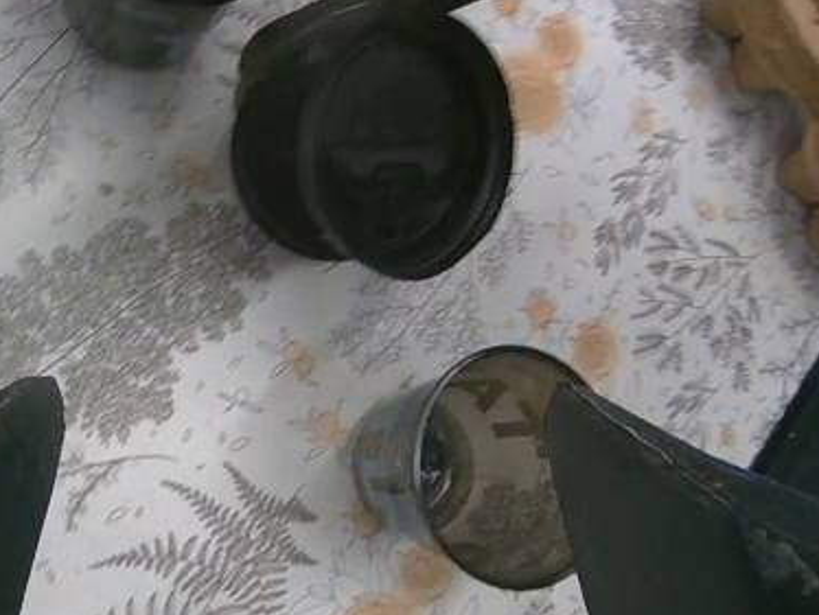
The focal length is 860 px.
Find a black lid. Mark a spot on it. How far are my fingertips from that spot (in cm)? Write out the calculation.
Where the fingertips would meet: pixel (303, 403), depth ≈ 14.9 cm
Black lid: pixel (408, 125), depth ≈ 30.9 cm
Ahead = object depth − fingertip depth = 30.9 − 14.9 = 16.0 cm
Right of the fingertips ≈ 3.6 cm
Down from the fingertips ≈ -8.0 cm
Total distance = √(ahead² + right² + down²) = √(16.0² + 3.6² + (-8.0)²) = 18.2 cm
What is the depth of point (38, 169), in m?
0.36
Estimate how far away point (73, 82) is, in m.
0.38
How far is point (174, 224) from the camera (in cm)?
38.2
